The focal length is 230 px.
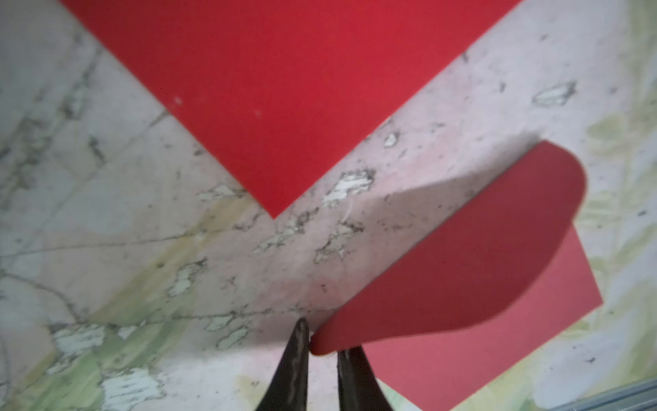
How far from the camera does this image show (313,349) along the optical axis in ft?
0.290

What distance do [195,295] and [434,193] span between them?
9.1 centimetres

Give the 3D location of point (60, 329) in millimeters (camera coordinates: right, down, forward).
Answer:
(-91, 42, 79)

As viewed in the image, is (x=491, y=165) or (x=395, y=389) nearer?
(x=491, y=165)

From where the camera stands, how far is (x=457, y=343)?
4.35 inches

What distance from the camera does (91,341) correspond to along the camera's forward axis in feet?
0.271

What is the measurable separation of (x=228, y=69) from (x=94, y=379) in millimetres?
120

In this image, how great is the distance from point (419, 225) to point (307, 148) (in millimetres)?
49

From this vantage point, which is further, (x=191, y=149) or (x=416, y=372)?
(x=416, y=372)

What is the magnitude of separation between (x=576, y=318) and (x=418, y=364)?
8.3cm

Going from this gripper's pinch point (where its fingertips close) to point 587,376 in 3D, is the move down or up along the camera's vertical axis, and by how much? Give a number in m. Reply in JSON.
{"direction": "down", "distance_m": 0.057}

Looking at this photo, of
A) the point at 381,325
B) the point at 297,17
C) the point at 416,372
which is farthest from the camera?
the point at 416,372

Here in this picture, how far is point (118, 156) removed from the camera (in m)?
0.062

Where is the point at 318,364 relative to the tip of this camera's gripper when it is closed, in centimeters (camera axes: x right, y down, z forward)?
(-0.3, 2.0, 1.0)

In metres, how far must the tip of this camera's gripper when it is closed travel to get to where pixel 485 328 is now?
0.078

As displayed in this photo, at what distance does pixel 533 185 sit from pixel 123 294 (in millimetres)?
139

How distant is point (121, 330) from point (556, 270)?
17.4 centimetres

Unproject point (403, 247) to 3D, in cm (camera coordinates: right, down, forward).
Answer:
(3.0, 1.7, 8.8)

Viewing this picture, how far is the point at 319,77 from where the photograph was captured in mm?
61

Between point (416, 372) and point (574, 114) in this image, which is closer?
point (574, 114)

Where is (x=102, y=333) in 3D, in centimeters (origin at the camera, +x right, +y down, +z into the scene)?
(-7.9, 4.5, 8.2)

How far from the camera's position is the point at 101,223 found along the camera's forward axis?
6.8 centimetres

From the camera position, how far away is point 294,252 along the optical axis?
81 mm

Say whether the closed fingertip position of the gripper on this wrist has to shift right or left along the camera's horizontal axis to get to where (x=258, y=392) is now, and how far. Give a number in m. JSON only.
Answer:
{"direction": "left", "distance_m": 0.030}

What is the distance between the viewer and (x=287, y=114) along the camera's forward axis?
0.063 metres

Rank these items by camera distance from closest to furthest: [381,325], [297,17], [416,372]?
[297,17]
[381,325]
[416,372]

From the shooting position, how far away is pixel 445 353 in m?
0.113
